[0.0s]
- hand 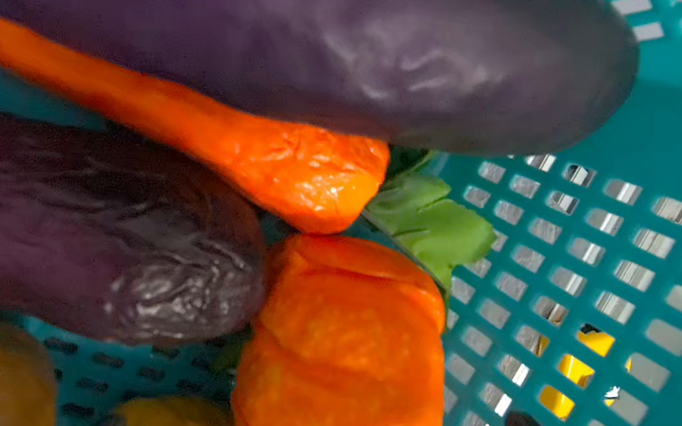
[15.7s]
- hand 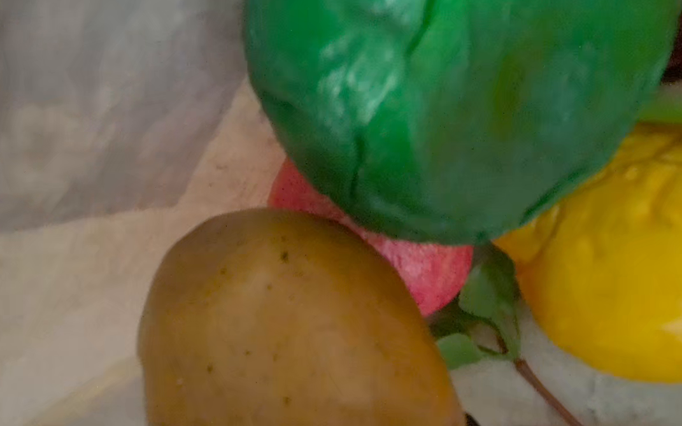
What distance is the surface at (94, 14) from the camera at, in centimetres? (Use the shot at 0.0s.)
The surface at (94, 14) is at a depth of 5.9 cm.
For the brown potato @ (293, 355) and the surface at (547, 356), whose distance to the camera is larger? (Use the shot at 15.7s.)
Ranking the brown potato @ (293, 355) and the surface at (547, 356) by depth, the farther comes out as the surface at (547, 356).
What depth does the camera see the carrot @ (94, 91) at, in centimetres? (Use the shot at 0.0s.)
The carrot @ (94, 91) has a depth from the camera of 8.7 cm.
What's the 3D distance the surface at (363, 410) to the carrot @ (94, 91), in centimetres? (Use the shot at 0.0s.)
Going straight from the surface at (363, 410) to the carrot @ (94, 91) covers 9.1 cm.
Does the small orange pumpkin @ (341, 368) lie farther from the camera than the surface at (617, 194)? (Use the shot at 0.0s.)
no
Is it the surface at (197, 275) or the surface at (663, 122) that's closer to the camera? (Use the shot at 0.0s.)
Comparing how far the surface at (197, 275) and the surface at (663, 122) are from the camera, the nearer is the surface at (197, 275).
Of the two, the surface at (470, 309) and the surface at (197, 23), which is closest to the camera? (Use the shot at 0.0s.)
Checking the surface at (470, 309) against the surface at (197, 23), the one with less depth is the surface at (197, 23).
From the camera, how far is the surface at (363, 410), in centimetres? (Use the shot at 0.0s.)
The depth of the surface at (363, 410) is 10.4 cm.
